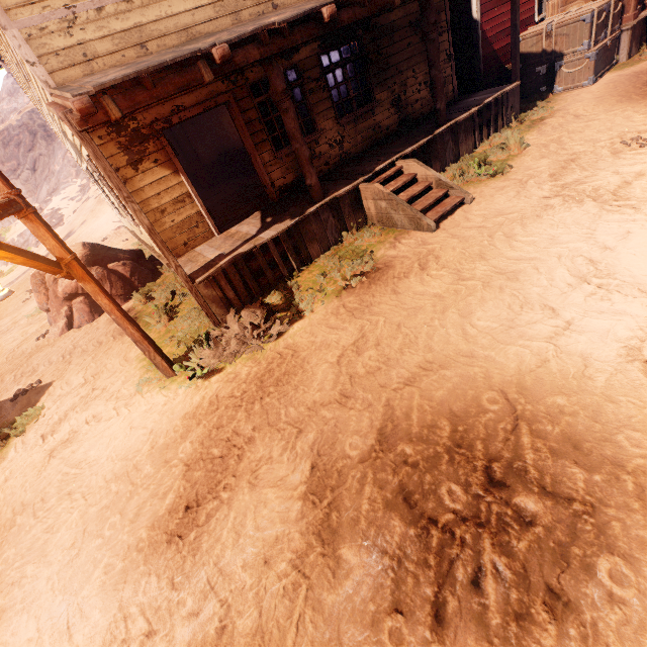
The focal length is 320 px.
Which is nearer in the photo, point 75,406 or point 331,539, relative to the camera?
point 331,539

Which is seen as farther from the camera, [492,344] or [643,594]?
[492,344]

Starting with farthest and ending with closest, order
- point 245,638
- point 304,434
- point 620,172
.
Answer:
point 620,172 > point 304,434 > point 245,638

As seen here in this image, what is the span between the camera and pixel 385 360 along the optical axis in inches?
157

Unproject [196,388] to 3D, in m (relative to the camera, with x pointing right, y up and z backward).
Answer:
(-1.93, -0.99, -4.91)

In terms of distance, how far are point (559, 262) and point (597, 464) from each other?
279cm

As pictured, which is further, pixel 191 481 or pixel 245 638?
pixel 191 481

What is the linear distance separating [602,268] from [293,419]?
13.4 feet

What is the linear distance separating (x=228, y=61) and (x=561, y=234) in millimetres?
5317

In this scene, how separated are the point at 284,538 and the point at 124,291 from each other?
8.80 metres

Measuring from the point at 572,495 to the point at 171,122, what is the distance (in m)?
7.90

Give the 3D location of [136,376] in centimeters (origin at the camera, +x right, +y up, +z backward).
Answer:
(-336, -96, -583)

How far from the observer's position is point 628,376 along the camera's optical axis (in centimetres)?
282

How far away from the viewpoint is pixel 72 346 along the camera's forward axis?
26.8 ft

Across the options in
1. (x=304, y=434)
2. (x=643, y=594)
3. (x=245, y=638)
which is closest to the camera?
(x=643, y=594)

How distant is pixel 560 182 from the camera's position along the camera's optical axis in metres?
5.82

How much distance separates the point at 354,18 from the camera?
557cm

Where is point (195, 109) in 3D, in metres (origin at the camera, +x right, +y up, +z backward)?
(-2.50, 4.18, -6.32)

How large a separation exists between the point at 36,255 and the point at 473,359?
5.13 meters

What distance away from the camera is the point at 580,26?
8953 millimetres

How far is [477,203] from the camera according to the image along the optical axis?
6.32 m

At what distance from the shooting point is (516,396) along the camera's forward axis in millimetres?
3025

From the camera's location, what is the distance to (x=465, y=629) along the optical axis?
201 centimetres
